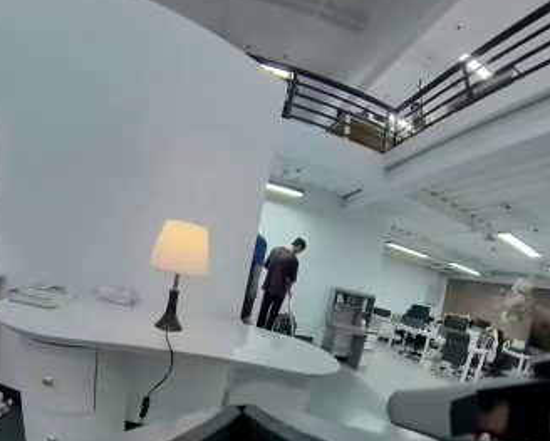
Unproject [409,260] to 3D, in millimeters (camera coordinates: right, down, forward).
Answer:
(2977, 772, 5359)

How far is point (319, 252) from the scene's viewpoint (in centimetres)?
427.0

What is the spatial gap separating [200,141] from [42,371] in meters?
1.153

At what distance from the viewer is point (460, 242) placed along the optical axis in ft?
16.019

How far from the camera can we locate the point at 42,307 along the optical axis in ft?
1.938

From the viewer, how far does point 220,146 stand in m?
1.255

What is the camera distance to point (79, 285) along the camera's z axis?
37.72 inches

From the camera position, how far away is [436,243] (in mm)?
5404

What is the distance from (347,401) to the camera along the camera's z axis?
230.8 cm

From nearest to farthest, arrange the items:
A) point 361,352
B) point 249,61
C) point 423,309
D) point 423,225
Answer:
point 249,61
point 361,352
point 423,225
point 423,309

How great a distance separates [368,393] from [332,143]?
313.1 centimetres

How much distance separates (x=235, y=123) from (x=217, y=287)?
2.725 ft

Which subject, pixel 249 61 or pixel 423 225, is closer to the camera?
pixel 249 61

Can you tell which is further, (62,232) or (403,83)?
(403,83)

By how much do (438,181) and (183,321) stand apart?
303.4cm

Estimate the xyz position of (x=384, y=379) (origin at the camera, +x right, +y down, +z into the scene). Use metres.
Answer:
(1.778, 2.320, 3.300)

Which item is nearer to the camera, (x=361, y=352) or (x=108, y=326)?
(x=108, y=326)

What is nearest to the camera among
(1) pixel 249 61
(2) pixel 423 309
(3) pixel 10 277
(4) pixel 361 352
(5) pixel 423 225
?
(3) pixel 10 277

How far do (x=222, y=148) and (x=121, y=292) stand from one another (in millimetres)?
830

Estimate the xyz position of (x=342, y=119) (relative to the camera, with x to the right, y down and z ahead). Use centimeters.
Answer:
(95.1, -141.3, 359.9)

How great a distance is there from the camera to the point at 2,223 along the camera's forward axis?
0.895m

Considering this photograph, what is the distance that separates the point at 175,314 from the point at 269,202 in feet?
11.344

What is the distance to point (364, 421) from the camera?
1926 millimetres
